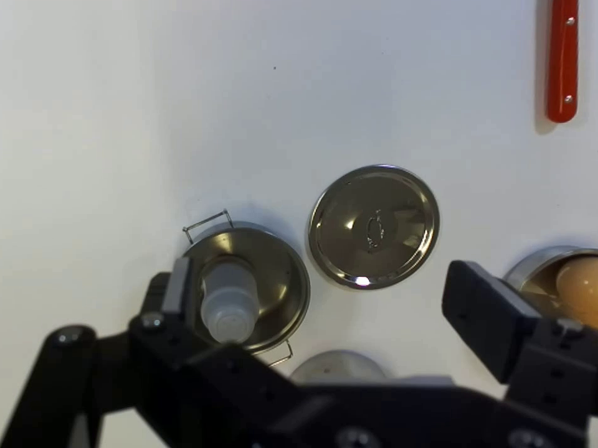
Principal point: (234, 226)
Input: With axes x right, y down, z forward, give the vector in mm that goes from the camera to the lid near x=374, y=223.
Output: 106, -2, 343
Input: Roughly where is the tan egg relative to the camera, in mm? Use x right, y down, z forward for the axes and give x, y, z.
Output: 258, 41, 328
